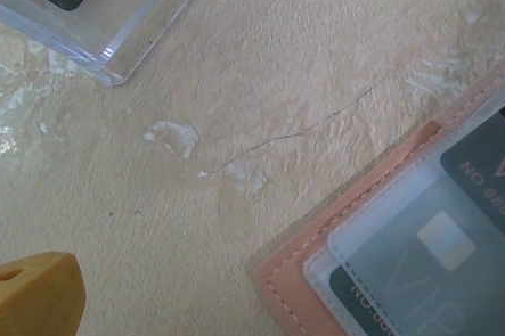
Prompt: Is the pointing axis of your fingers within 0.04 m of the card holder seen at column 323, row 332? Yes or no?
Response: Yes.

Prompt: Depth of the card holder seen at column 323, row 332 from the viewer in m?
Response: 0.103

